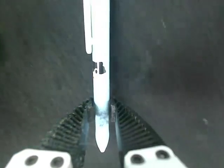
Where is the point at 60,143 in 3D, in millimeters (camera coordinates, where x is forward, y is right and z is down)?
(86, -28, 32)

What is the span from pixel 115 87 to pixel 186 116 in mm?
68

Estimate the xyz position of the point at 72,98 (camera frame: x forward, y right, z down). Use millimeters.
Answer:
(138, -34, 12)

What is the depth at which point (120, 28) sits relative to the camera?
0.105m

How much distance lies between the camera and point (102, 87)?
11.2 cm

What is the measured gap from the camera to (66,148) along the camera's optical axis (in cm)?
8.3

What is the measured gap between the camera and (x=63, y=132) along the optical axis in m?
0.093

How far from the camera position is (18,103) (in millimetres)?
144

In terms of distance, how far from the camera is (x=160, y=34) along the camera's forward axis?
106 mm

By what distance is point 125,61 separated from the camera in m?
0.118

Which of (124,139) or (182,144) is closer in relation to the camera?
(124,139)

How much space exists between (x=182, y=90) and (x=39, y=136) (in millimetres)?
144

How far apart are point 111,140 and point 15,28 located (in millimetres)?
126

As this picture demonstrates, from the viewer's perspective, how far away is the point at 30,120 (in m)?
0.154

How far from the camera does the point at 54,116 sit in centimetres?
14.9

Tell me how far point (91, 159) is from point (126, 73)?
11.0 centimetres

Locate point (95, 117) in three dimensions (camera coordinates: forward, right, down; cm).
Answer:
(12.5, -1.3, 2.6)

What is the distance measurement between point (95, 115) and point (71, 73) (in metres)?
0.038

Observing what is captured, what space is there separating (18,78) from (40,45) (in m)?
0.038

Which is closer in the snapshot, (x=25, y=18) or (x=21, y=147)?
(x=25, y=18)
